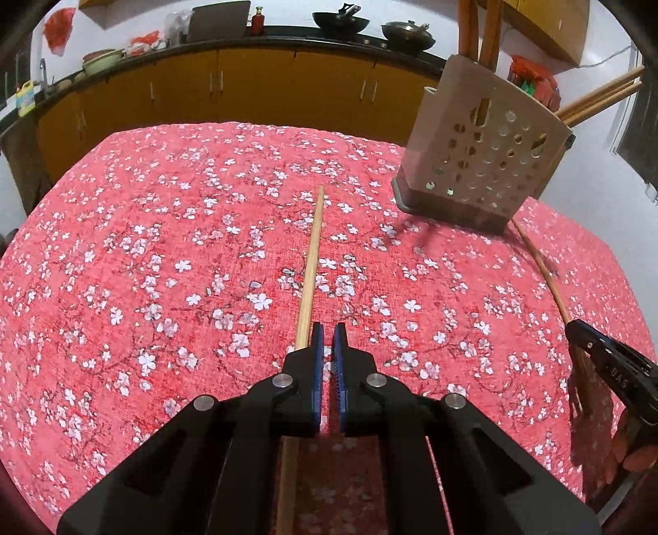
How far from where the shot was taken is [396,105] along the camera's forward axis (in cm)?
108.8

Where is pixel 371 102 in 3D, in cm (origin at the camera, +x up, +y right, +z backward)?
(83.3, 22.2, -107.9)

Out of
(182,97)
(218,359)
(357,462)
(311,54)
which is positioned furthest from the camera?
(182,97)

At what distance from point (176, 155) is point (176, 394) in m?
0.246

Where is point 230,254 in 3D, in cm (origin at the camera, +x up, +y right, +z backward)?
(0.8, -6.3, -15.5)

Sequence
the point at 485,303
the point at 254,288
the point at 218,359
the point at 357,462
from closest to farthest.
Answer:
the point at 357,462 → the point at 218,359 → the point at 254,288 → the point at 485,303

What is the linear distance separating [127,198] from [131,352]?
5.98 inches

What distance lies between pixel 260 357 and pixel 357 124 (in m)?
1.341

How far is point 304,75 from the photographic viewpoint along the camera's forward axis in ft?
3.163

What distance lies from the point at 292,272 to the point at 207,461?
0.119 meters

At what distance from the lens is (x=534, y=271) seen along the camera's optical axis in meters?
0.205

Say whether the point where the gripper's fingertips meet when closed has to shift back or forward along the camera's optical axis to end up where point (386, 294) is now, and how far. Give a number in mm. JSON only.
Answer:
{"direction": "forward", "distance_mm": 26}

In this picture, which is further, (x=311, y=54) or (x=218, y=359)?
(x=311, y=54)

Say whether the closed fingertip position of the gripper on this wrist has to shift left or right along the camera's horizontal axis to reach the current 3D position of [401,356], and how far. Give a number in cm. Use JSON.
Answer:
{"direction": "right", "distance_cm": 4.1}

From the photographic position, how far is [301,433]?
0.212ft

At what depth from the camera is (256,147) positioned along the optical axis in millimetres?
250

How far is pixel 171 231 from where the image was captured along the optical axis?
0.158 metres

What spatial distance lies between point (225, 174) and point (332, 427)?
0.713ft

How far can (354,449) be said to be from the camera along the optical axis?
0.315 feet

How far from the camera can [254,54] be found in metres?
0.850

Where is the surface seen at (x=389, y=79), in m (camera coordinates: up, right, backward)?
(0.926, 0.303, -0.973)

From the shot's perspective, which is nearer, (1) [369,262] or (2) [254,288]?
(2) [254,288]

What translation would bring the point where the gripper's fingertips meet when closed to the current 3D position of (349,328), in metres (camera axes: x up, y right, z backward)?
(0.001, 0.012, -0.007)

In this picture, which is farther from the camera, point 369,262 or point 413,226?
point 413,226

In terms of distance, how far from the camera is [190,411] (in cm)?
6.0

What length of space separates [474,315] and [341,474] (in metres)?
0.134

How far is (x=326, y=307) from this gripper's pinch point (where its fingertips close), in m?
0.018
